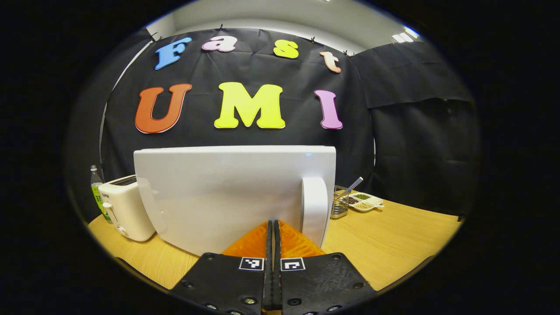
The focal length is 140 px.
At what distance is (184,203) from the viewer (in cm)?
12.7

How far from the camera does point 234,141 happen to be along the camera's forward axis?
1.873 ft

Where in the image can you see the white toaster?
(124, 215)

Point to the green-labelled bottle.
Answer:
[96,194]

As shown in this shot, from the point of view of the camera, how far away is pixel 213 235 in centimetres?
13.4

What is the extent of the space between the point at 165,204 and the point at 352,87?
119.7 centimetres

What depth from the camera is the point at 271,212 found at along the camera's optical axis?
0.137 meters

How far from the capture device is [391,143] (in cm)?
71.3

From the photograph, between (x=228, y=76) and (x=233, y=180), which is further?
(x=228, y=76)

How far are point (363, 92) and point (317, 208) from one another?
1.189 metres

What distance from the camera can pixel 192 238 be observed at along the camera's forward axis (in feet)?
0.436

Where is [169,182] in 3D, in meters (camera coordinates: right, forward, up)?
(-0.124, 0.123, -0.028)

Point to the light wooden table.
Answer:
(393, 236)

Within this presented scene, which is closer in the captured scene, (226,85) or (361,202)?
(361,202)

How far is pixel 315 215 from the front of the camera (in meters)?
0.119

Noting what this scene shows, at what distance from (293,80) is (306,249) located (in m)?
0.826

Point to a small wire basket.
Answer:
(339,205)

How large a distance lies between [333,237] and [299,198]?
237mm

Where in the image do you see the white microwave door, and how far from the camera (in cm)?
[227,192], 13.0 cm

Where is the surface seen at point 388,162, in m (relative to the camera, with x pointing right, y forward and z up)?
(0.763, 0.748, -0.014)

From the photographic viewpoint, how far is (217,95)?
21.04 inches

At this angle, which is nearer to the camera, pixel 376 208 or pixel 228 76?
pixel 376 208
